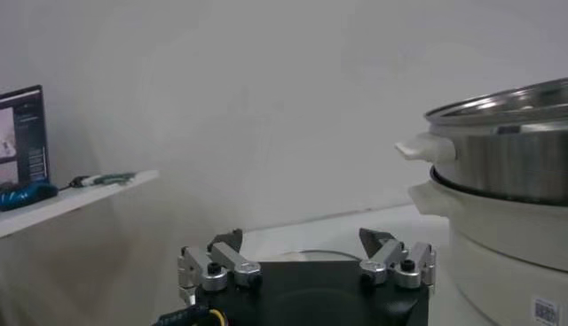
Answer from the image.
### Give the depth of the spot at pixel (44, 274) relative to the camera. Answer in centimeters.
85 cm

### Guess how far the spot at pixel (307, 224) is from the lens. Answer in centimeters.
69 cm

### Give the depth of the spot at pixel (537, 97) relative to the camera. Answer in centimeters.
39 cm

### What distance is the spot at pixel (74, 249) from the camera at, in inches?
32 in

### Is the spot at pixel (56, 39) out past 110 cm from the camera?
No

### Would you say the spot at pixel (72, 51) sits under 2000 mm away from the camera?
Yes

